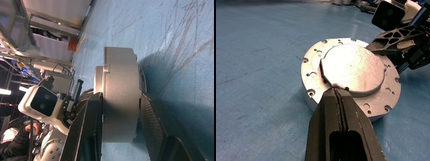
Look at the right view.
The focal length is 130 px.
The depth of the motor housing @ column 316, row 90 is 109 mm.
Looking at pixel column 404, row 95 and the lid @ column 354, row 68, what sits nearer the lens is the lid @ column 354, row 68.
The camera sees pixel column 260, row 143 at a depth of 98 mm.
